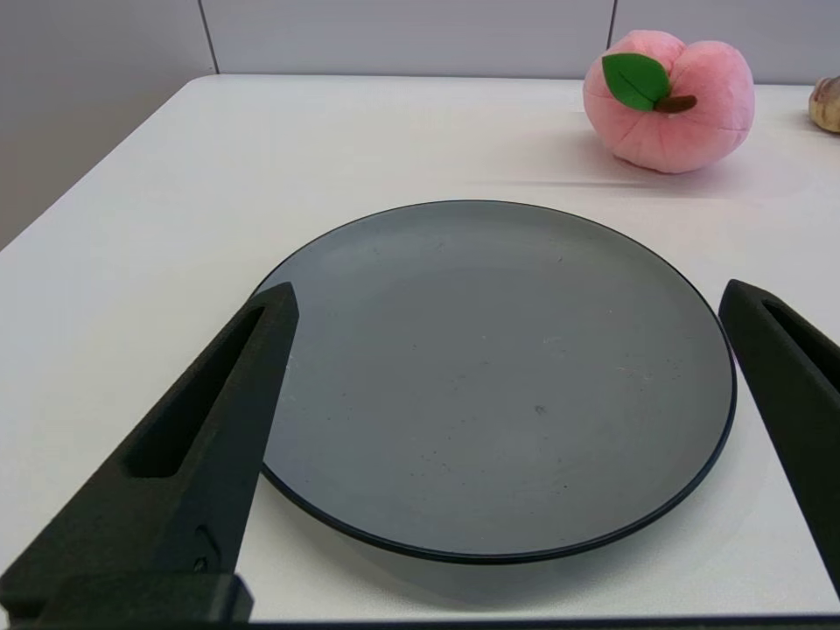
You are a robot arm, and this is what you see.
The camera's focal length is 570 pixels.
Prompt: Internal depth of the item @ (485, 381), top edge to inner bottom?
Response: 1.5 centimetres

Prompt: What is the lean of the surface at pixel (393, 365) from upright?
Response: 88°

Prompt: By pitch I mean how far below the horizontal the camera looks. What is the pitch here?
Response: 40°

